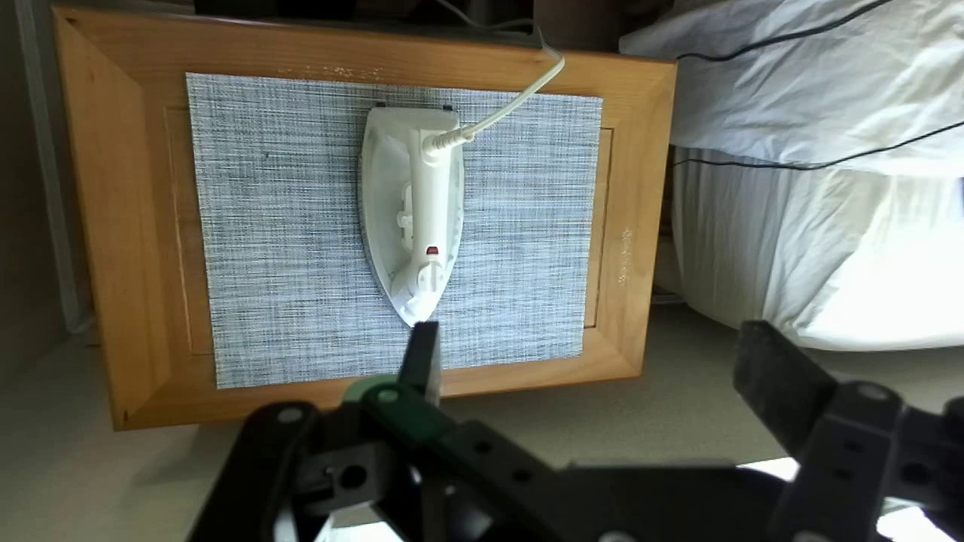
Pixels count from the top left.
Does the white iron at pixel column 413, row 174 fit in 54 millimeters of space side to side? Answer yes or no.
No.
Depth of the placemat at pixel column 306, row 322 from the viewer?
622 millimeters.
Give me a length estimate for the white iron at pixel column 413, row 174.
241 millimeters.
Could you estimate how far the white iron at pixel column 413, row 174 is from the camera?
509 millimeters.
